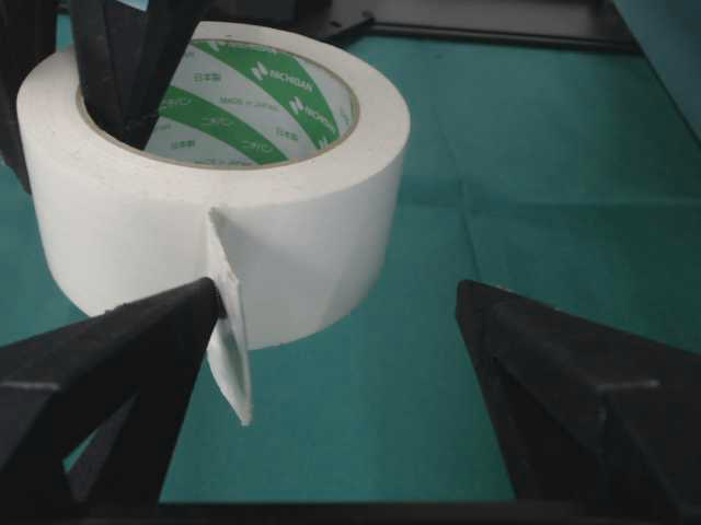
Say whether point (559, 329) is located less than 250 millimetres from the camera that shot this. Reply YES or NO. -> YES
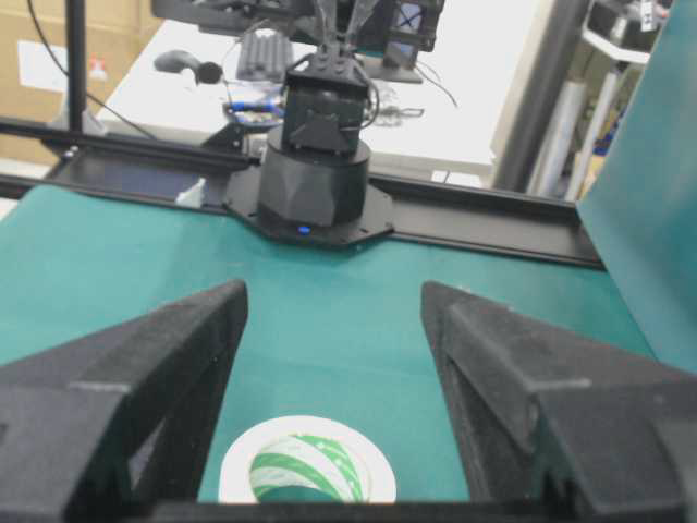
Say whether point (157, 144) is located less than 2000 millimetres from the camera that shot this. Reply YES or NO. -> YES
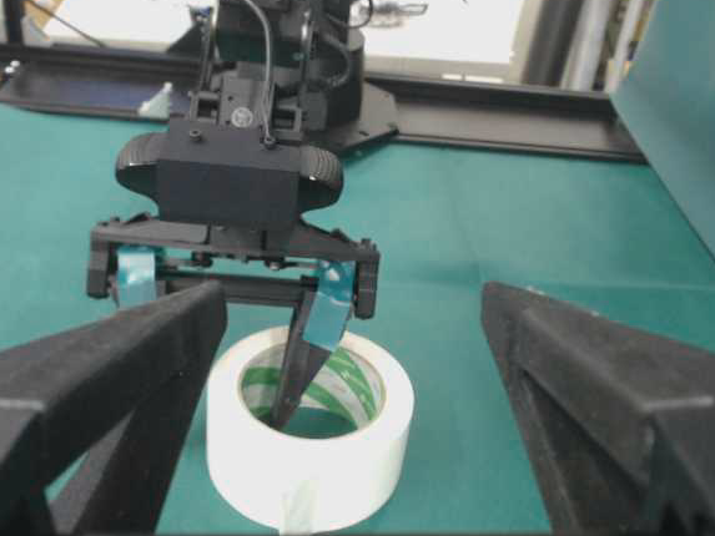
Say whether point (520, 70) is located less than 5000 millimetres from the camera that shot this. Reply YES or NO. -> YES
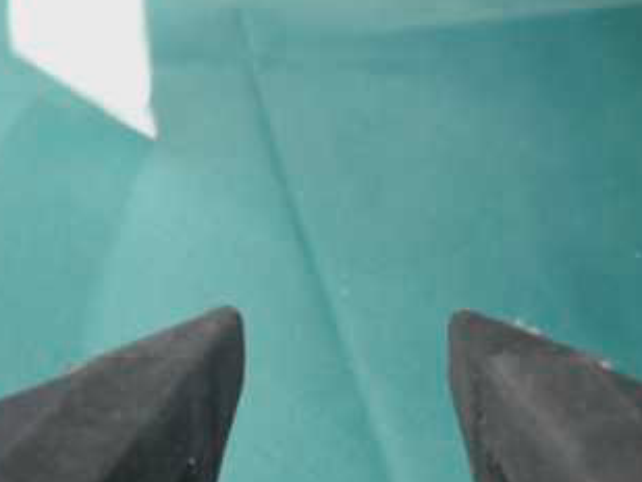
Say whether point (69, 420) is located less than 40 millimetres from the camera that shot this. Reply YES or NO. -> NO
